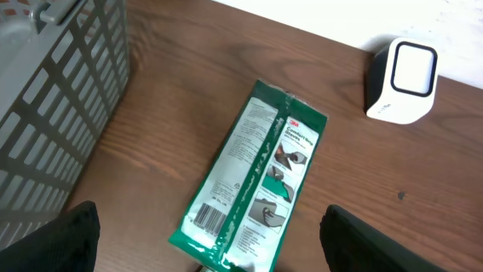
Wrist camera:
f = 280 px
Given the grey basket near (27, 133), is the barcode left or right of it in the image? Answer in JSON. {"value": "right"}
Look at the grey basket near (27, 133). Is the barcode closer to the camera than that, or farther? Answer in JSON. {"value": "farther"}
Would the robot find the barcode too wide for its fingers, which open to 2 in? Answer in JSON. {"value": false}
